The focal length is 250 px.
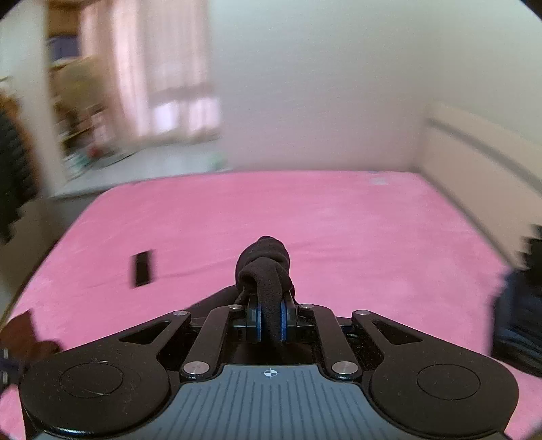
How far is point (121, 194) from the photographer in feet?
4.069

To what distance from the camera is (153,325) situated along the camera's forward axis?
0.252 ft

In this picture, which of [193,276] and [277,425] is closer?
[277,425]

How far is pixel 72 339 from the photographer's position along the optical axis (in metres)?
0.521

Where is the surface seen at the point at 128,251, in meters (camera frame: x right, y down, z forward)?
(-0.554, 0.059, 0.849)

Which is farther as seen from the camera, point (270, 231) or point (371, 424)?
point (270, 231)

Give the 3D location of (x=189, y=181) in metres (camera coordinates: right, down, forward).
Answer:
(-0.461, -0.299, 1.308)

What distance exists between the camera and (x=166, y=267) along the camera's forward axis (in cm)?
78.1

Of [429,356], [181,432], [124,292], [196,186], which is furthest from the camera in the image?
[196,186]

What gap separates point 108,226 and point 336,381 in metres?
1.213

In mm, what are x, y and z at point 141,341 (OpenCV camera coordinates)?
(-44, 35, 71)

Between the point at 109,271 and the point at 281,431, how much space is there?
36.89 inches

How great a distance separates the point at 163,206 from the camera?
1.100 metres

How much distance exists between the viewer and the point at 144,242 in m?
0.891

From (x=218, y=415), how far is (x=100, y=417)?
0.087ft

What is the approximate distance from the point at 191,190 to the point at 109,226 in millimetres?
449

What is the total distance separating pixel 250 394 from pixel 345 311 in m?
0.661

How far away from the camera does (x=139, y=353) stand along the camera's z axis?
0.059m

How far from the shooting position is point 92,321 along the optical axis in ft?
1.921

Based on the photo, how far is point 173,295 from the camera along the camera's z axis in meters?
0.685

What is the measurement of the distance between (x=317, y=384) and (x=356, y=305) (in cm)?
67.6

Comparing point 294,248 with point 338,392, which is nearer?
point 338,392

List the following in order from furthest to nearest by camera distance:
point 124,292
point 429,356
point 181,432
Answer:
point 124,292, point 429,356, point 181,432
